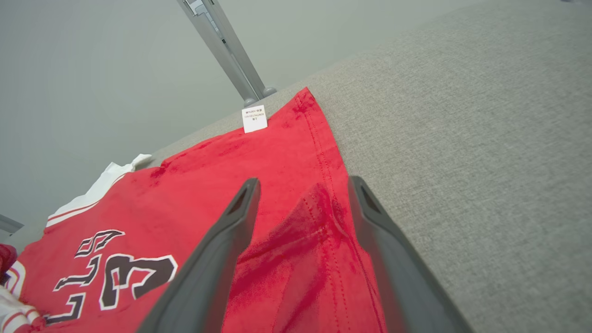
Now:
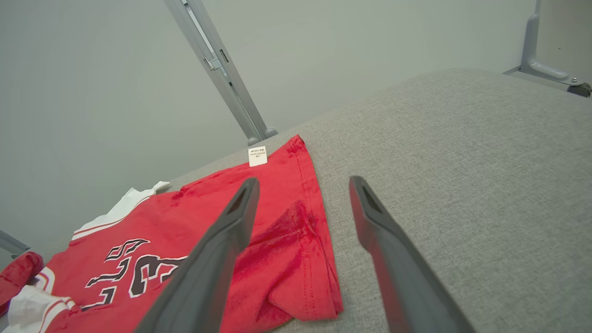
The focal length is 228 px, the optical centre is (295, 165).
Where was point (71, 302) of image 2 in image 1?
[33, 314]
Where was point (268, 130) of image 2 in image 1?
[266, 89]
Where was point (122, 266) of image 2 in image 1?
[92, 266]
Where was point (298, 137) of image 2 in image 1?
[307, 90]
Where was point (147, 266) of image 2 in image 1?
[117, 270]
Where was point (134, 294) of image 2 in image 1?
[105, 305]
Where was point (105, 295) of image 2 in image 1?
[73, 304]
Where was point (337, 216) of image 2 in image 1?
hidden
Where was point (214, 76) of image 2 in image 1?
[199, 24]
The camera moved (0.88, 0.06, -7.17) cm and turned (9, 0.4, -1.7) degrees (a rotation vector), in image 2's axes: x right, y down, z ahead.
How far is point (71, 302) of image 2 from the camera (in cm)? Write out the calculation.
Same point in image 1: (33, 314)
Lens distortion: too large to triangulate
Estimated depth ≈ 22.1 cm
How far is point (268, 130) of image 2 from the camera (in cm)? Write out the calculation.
Same point in image 1: (266, 89)
Lens distortion: small
Corrected for the turn = (266, 89) rotated by (-9, -0.4, 1.7) degrees = (267, 126)
Shift in y = 126 - 130 = -4 px, too small to triangulate
Estimated depth ≈ 71.4 cm
